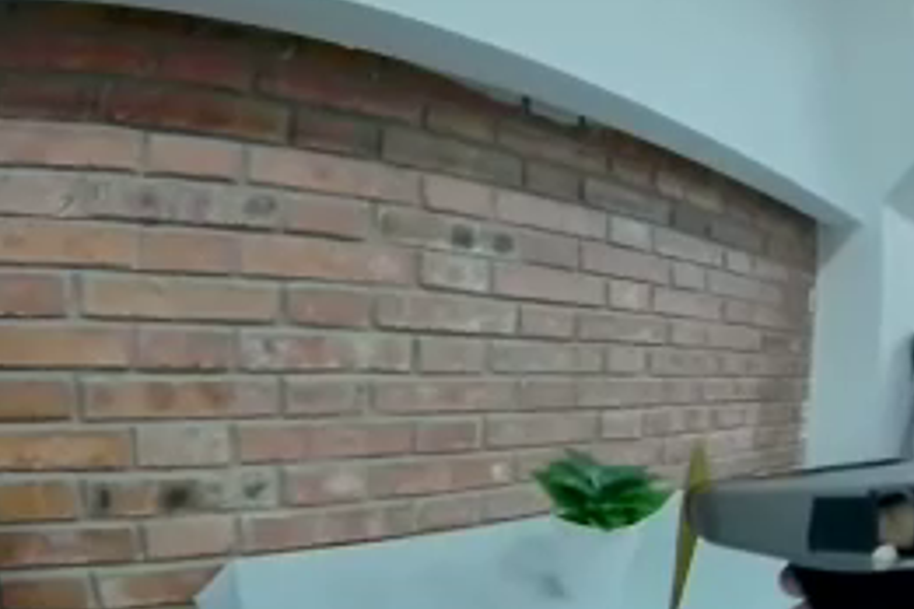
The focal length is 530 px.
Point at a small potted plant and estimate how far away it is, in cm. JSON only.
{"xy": [600, 502], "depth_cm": 55.6}
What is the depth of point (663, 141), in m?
0.87
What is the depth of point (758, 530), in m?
0.18
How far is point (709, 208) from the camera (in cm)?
104.7
